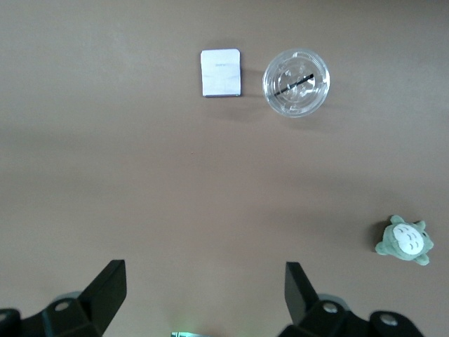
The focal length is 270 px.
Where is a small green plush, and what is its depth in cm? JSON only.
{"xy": [405, 241], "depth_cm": 53.7}
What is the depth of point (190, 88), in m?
0.544
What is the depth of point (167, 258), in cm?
62.7
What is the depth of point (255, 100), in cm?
54.5
